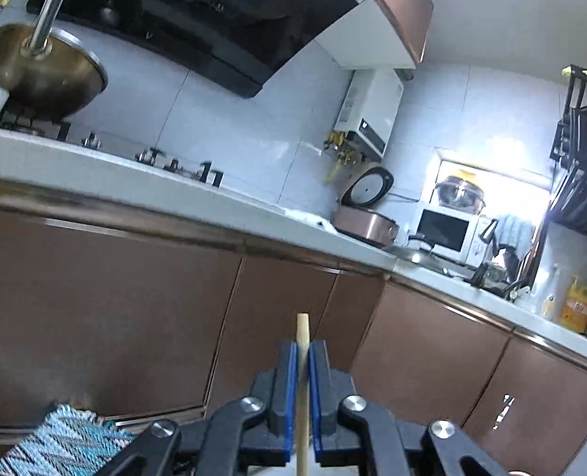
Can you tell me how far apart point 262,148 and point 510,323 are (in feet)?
3.500

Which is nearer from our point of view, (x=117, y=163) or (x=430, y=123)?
(x=117, y=163)

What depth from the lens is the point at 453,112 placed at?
138.4cm

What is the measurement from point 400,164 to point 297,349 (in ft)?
5.285

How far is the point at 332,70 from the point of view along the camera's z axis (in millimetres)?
1240

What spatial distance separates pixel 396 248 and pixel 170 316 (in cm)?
82.1

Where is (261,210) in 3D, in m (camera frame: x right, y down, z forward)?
(-0.049, -0.043, 0.437)

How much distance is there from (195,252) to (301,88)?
104.3 centimetres

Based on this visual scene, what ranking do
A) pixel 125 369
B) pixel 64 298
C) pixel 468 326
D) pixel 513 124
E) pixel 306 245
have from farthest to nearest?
pixel 513 124 > pixel 468 326 > pixel 306 245 > pixel 125 369 > pixel 64 298

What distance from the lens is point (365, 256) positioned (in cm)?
73.2

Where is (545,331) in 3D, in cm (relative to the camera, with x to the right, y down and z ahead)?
(70.9, 23.7, 53.5)

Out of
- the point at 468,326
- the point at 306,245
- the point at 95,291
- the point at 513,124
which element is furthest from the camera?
the point at 513,124

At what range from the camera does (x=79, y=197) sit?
24.5cm

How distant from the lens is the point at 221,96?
909 mm

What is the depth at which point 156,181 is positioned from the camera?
0.307 metres

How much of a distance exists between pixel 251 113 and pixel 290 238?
726mm

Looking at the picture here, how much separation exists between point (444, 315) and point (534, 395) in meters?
0.402

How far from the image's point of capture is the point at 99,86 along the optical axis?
391mm

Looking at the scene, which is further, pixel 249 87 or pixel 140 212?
pixel 249 87

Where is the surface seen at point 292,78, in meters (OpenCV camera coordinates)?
(-0.008, -0.696, 1.101)

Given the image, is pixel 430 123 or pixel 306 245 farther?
pixel 430 123

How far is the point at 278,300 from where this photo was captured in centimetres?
53.7

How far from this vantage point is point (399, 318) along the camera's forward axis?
0.839 meters
